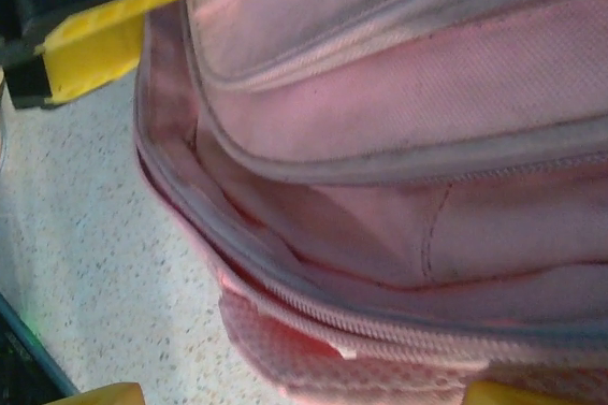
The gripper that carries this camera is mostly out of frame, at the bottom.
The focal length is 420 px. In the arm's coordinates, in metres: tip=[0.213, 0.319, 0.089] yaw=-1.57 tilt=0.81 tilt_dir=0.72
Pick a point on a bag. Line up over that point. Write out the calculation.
Bag: pixel (403, 201)
Going straight down, the gripper lands at: (325, 395)
Gap right in the picture ≈ 0.016 m
Gap up in the picture ≈ 0.048 m
Picture right, in the arm's axes = (cos(yaw), sin(yaw)) = (cos(-1.57), sin(-1.57)) = (0.001, -1.000)
Picture up, in the arm's axes = (-sin(yaw), cos(yaw)) = (1.000, 0.001)
Move = gap right * picture right + gap up * picture up = 0.016 * (0.001, -1.000) + 0.048 * (1.000, 0.001) = (0.048, -0.016) m
New position = tip + move = (0.213, 0.319) + (0.048, -0.016) = (0.261, 0.303) m
Length of the move = sqrt(0.048^2 + (-0.016)^2) = 0.051 m
Lined up already (within 0.02 m)? 0.051 >= 0.02, so no
